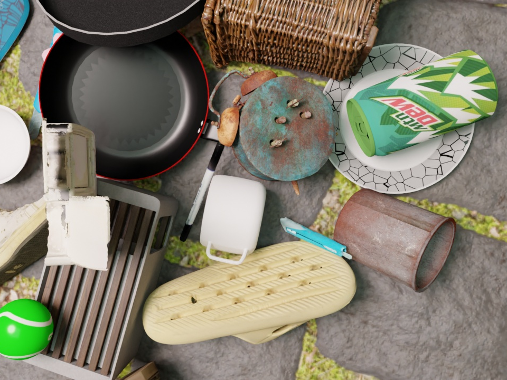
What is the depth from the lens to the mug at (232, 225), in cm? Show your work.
Edges: (240, 177), (223, 262)
Physical span across the line of sight ≈ 10.7 cm
Span in the image = √((240 − 223)² + (262 − 177)²) = 87 px
Focal length ≈ 480 px
Depth = focal length × physical span ÷ span in the image = 480 × 10.7 ÷ 87 = 59.0 cm
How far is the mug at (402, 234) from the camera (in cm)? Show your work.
Edges: (342, 208), (445, 260)
Physical span across the line of sight ≈ 13.7 cm
Span in the image = √((445 − 342)² + (260 − 208)²) = 115 px
Depth = focal length × physical span ÷ span in the image = 480 × 13.7 ÷ 115 = 57.2 cm
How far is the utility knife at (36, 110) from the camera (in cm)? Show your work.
Edges: (56, 27), (31, 138)
Physical span across the line of sight ≈ 16.1 cm
Span in the image = √((56 − 31)² + (138 − 27)²) = 114 px
Depth = focal length × physical span ÷ span in the image = 480 × 16.1 ÷ 114 = 67.8 cm
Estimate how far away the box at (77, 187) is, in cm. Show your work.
Edges: (75, 124), (77, 265)
Physical span across the line of sight ≈ 13.8 cm
Span in the image = √((77 − 75)² + (265 − 124)²) = 141 px
Depth = focal length × physical span ÷ span in the image = 480 × 13.8 ÷ 141 = 47.0 cm
